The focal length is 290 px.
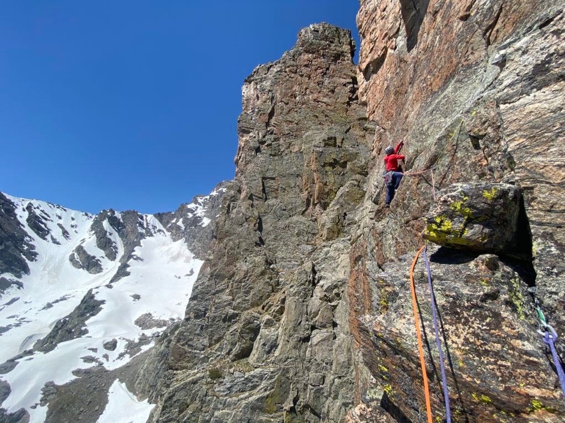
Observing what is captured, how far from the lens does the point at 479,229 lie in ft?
20.6

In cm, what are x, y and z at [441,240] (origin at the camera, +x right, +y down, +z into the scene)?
(383, 70, 689)

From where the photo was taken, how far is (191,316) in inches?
1121

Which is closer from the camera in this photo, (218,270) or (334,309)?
(334,309)

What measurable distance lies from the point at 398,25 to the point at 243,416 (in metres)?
31.7

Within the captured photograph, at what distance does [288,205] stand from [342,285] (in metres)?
11.5

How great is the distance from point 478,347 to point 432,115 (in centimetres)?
908

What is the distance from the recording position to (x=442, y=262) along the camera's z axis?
711cm

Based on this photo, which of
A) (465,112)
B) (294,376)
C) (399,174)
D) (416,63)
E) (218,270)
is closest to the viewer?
(465,112)

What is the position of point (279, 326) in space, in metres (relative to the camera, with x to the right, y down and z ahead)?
(-0.25, 9.50, 23.45)

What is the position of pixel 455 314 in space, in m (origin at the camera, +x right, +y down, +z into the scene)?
(3.72, 2.21, 6.13)

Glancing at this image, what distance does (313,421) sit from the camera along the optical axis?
19.3 metres

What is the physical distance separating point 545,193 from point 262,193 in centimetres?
2643

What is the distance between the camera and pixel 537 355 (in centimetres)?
495

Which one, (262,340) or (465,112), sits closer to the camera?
(465,112)

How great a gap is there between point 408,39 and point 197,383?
103 feet

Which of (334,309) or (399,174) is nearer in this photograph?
(399,174)

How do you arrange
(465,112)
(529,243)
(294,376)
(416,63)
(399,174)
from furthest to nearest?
1. (294,376)
2. (416,63)
3. (399,174)
4. (465,112)
5. (529,243)

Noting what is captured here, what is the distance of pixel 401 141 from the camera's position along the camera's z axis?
43.9ft

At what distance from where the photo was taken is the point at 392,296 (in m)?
7.79

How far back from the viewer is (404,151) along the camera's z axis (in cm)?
1305

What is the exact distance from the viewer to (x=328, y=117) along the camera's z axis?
106 ft

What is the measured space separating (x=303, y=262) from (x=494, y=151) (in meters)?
20.2
